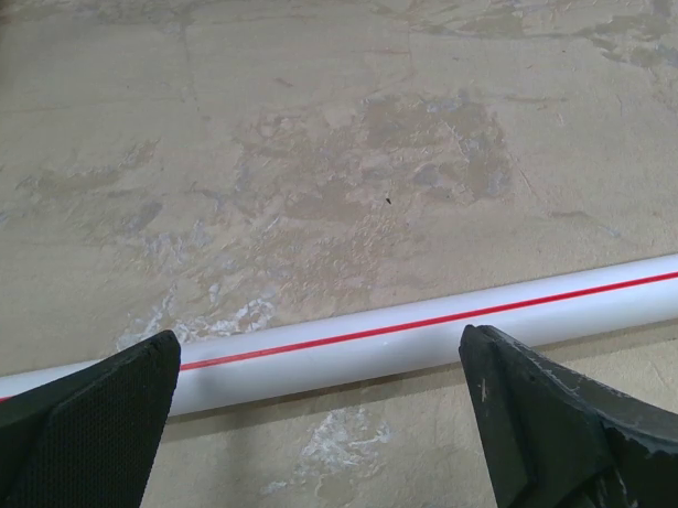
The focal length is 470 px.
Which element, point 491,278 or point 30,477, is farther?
point 491,278

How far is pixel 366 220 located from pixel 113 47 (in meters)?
0.213

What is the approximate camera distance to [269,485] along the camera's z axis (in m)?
0.170

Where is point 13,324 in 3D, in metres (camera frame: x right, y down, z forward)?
(-0.142, 0.031, 0.210)

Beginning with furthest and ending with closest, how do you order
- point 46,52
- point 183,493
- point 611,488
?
point 46,52 → point 183,493 → point 611,488

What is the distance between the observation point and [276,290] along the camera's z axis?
0.211 meters

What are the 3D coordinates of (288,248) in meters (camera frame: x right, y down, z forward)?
(-0.023, -0.003, 0.222)

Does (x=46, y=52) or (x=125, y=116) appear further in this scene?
(x=46, y=52)

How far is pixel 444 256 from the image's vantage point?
0.703ft

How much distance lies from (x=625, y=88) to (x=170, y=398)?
283mm

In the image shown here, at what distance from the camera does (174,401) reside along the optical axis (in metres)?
0.167

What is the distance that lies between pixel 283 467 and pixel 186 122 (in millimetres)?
191

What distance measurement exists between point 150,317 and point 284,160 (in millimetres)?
103

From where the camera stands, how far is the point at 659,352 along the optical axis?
0.608ft

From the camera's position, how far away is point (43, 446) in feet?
0.270

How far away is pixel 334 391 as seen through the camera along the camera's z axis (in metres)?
0.185

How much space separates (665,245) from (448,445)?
13.8 cm

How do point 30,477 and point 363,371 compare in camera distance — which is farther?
point 363,371

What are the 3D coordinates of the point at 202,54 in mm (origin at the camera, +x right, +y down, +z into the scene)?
(-86, -125, 300)

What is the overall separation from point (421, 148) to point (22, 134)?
0.734ft

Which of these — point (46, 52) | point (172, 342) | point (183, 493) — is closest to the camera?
point (172, 342)

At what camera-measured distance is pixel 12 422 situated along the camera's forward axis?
7.9 cm

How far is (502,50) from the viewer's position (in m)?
0.287
